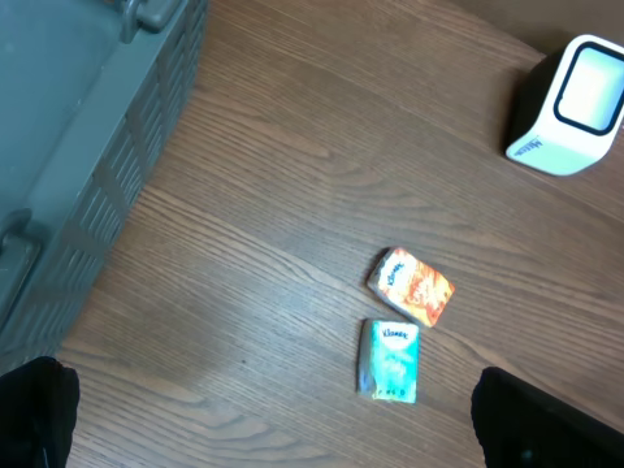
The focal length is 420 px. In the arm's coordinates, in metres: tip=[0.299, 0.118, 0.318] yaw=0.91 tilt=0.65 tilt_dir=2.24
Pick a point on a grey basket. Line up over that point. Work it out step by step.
Grey basket: pixel (20, 95)
Where the gripper would land: (211, 328)
Offset right in the image ≈ -0.186 m
Offset up in the image ≈ 0.214 m
Image right, in the arm's axes = (cos(yaw), sin(yaw)) = (cos(0.91), sin(0.91)) = (0.614, 0.790)
Image up, in the arm's axes = (-sin(yaw), cos(yaw)) = (-0.790, 0.614)
Move = offset right * image right + offset up * image up = -0.186 * (0.614, 0.790) + 0.214 * (-0.790, 0.614) = (-0.283, -0.016) m
New position = tip + move = (0.299, 0.118) + (-0.283, -0.016) = (0.016, 0.102) m
Length of the move = sqrt((-0.283)^2 + (-0.016)^2) = 0.283 m
Lined up before the move (within 0.02 m)? 0.283 >= 0.02, so no
